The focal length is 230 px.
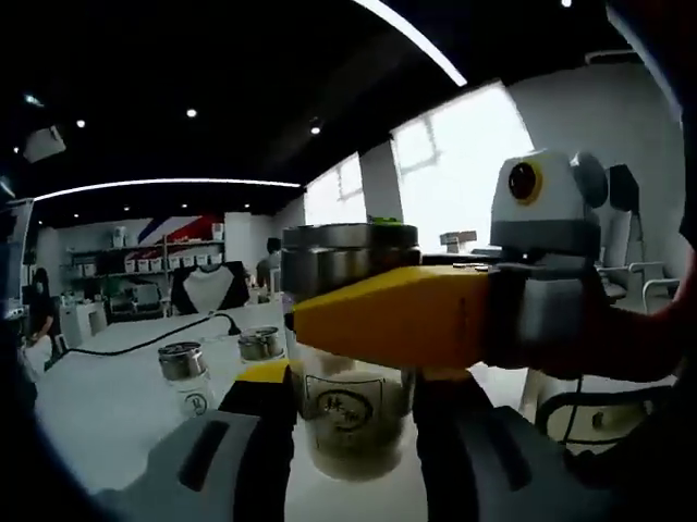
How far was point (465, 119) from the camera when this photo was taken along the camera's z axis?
2027mm

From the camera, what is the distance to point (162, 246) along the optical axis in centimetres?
347.1

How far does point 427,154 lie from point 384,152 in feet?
2.101

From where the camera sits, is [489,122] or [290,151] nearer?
[489,122]

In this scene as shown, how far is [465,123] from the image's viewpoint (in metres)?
2.042

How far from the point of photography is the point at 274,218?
5481 millimetres

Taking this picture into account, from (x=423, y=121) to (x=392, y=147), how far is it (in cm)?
56.0

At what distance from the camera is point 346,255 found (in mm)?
62

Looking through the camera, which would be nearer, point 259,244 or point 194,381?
point 194,381

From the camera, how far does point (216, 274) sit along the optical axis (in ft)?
3.598

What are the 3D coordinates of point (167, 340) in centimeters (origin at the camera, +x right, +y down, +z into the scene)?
(-49.7, 21.4, 42.0)

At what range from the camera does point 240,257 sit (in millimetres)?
4667

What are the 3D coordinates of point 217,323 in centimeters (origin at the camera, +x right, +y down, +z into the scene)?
(-48.0, 22.1, 66.4)

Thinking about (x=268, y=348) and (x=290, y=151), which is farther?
(x=290, y=151)

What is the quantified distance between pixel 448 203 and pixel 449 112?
3.795 ft

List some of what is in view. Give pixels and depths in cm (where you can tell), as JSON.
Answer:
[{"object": "white desk", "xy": [98, 402]}, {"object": "upright seasoning bottle", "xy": [351, 407], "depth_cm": 6.8}]

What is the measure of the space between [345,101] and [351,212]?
1.717 metres

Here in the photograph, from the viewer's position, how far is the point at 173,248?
370.8 centimetres
